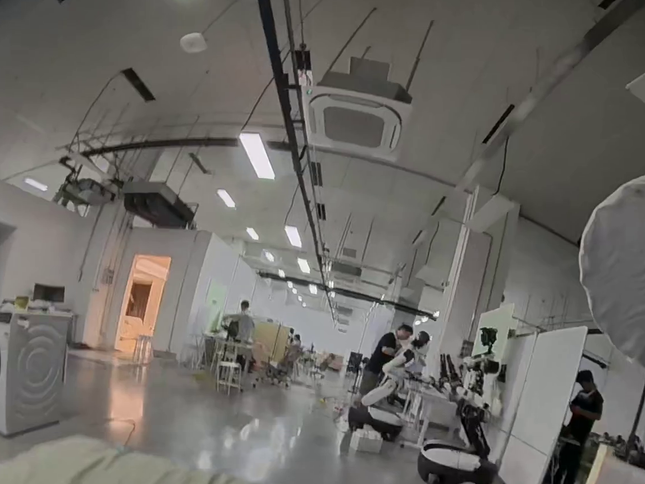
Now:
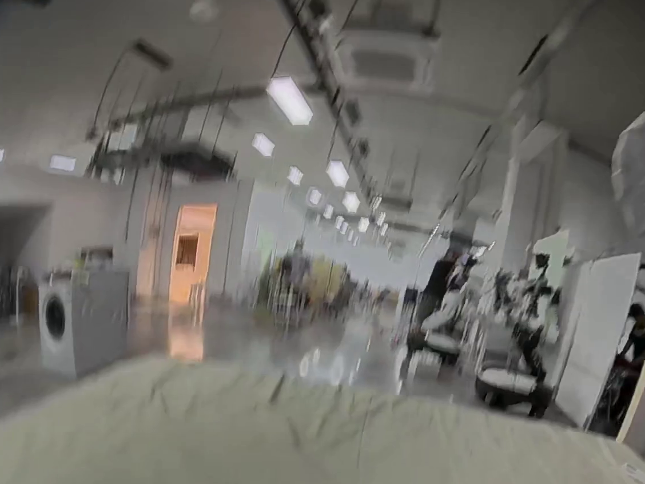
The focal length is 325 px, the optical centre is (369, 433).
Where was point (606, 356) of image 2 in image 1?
[552, 431]
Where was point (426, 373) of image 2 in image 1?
[368, 449]
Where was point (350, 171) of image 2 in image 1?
[306, 233]
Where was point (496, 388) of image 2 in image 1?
[439, 466]
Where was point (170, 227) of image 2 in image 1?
[124, 274]
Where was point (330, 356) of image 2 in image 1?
[270, 425]
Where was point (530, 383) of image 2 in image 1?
[474, 461]
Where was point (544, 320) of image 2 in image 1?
[489, 397]
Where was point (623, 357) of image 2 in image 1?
[566, 426]
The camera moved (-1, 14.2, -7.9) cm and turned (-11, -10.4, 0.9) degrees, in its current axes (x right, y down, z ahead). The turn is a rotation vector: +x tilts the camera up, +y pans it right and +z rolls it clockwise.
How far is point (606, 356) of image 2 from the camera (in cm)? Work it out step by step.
Same point in image 1: (552, 431)
Lens distortion: too large to triangulate
Estimated depth ≈ 238.1 cm
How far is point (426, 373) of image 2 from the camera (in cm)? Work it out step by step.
Same point in image 1: (368, 449)
Lens distortion: small
Corrected for the turn = (368, 449) rotated by (11, 10.4, -0.9) degrees = (428, 385)
Disparity in y = 385 - 373 = 12 px
Pixels from centre = 385 - 433 = -48 px
Depth = (focal length × move down - pixels from centre × move ahead) / disparity = (325 × 14.2 - (-48) × (-7.9)) / 12 = (4615 - 379.2) / 12 = 4235.8 / 12 = 353.0 cm
